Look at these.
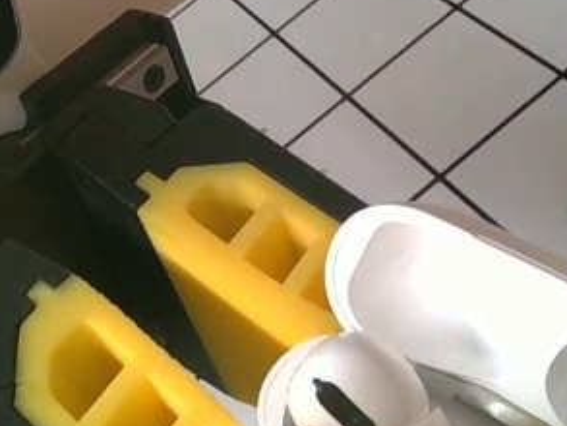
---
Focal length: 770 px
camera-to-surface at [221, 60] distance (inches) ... 23.6
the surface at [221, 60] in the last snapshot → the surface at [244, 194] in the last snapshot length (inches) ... 19.3
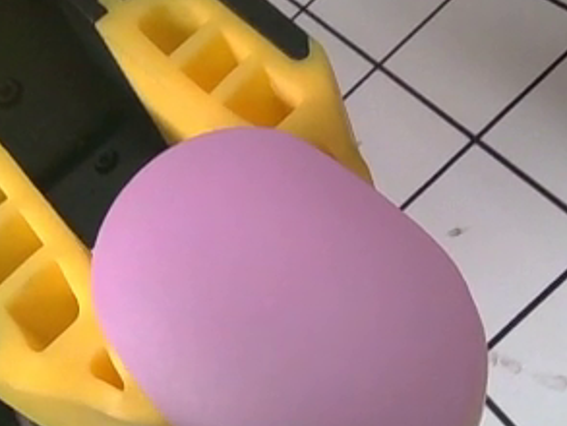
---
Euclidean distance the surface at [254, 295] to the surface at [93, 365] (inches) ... 1.2
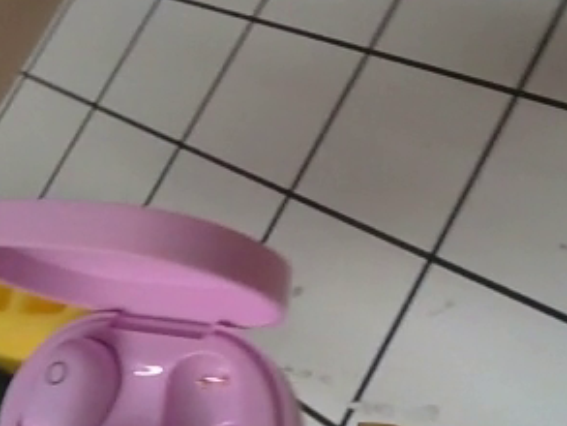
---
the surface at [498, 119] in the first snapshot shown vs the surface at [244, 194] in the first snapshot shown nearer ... surface at [244, 194] in the first snapshot shown
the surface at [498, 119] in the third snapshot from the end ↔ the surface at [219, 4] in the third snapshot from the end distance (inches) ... 10.8
